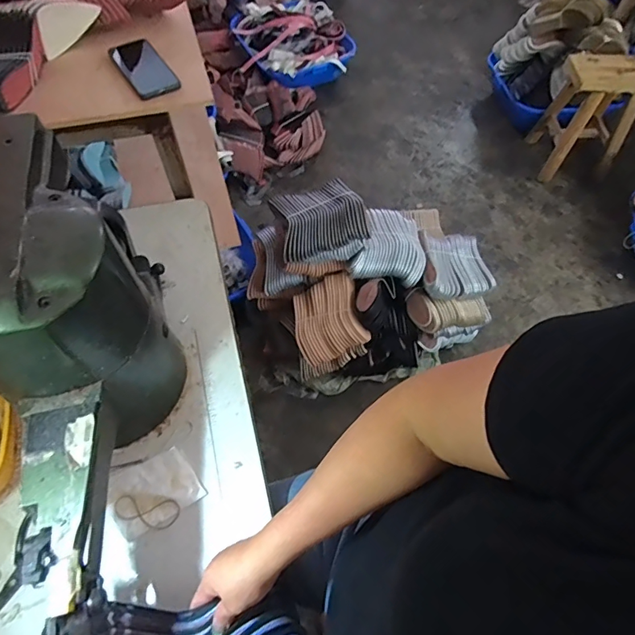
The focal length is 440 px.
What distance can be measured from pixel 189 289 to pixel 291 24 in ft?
6.59

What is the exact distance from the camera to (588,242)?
6.055ft

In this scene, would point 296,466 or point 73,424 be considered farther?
point 296,466

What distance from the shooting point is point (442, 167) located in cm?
206.5

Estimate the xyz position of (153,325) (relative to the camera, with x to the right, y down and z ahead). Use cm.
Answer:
(-22.4, 1.0, 60.4)

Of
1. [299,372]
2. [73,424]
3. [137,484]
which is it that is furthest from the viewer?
[299,372]

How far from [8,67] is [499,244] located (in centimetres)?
172.7

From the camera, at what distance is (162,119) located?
79.5 centimetres

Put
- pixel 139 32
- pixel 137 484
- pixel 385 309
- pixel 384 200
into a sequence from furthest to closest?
pixel 384 200
pixel 385 309
pixel 139 32
pixel 137 484

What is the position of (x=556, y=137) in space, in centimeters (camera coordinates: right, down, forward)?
(107.1, -80.5, 198.8)

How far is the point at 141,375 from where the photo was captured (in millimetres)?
580

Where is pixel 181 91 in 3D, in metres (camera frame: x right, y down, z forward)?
(-0.246, -0.409, 0.802)

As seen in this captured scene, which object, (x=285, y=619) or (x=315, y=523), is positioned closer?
(x=315, y=523)

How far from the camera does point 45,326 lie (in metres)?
0.43

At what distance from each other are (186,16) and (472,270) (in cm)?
102.0

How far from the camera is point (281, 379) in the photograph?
1506 millimetres

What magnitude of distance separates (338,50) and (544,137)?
109.7cm

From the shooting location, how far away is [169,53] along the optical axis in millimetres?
835

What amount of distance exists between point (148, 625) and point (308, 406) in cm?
101.7

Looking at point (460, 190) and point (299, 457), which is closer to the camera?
point (299, 457)

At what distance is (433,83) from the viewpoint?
2.39m

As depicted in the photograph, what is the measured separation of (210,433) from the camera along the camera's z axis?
0.68 m

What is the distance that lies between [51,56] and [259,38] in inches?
67.58
